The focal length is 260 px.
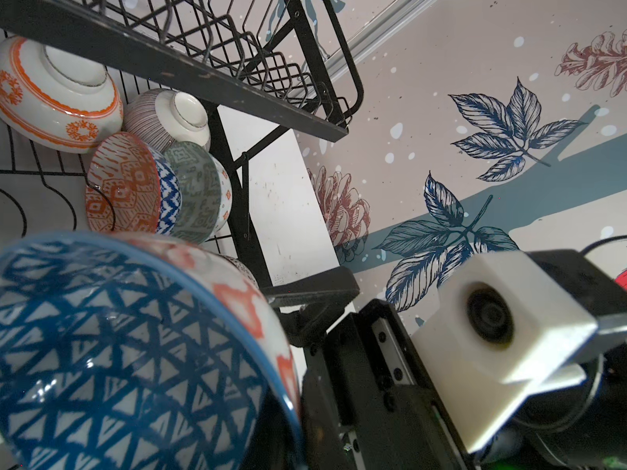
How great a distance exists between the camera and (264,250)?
48.7 centimetres

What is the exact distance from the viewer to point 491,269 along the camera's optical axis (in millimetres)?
98

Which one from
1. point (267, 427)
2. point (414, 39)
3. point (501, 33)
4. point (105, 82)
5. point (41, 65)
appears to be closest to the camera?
point (267, 427)

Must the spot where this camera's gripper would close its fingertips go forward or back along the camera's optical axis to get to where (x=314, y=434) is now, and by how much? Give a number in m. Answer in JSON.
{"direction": "back", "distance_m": 0.029}

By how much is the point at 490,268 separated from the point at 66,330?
16.7cm

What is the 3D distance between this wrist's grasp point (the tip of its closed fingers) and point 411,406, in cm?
6.5

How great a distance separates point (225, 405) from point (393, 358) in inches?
3.58

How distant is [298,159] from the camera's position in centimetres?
69.5

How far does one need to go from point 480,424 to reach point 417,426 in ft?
0.08

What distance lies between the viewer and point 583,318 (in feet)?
0.26

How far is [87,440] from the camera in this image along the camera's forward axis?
106 millimetres

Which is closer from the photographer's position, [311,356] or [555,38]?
[311,356]

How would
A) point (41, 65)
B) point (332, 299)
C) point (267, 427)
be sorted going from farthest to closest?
point (41, 65), point (332, 299), point (267, 427)

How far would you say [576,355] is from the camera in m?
0.09

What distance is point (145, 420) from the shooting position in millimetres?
115

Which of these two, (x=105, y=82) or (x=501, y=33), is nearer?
(x=105, y=82)

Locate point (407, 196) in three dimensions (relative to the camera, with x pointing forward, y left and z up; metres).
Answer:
(0.666, -0.227, 0.090)

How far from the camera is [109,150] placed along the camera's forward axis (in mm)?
255

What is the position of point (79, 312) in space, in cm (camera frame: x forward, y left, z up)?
(10.3, 9.8, -3.0)

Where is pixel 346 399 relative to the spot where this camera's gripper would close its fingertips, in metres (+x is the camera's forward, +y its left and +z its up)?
(0.067, -0.028, -0.043)

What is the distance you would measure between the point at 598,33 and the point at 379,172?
0.41 meters

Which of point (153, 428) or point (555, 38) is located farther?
point (555, 38)

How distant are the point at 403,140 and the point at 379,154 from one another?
0.201 ft

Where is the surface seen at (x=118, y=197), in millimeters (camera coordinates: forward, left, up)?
(280, 222, 40)

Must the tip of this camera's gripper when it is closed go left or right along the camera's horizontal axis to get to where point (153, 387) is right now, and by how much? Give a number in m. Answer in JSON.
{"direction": "left", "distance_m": 0.066}

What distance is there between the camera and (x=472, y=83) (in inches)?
22.42

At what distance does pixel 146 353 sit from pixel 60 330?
0.114 ft
